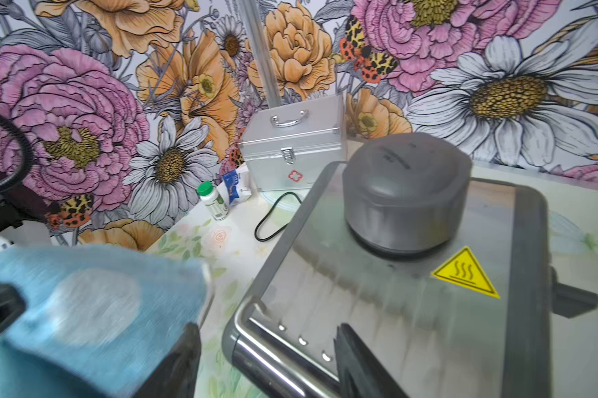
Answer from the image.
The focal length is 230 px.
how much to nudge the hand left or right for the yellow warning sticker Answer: 12.2 cm to the right.
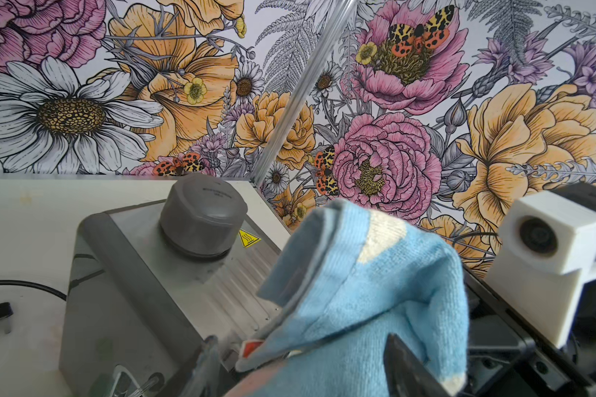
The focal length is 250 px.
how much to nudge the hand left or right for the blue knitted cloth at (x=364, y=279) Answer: 3.1 cm to the right.
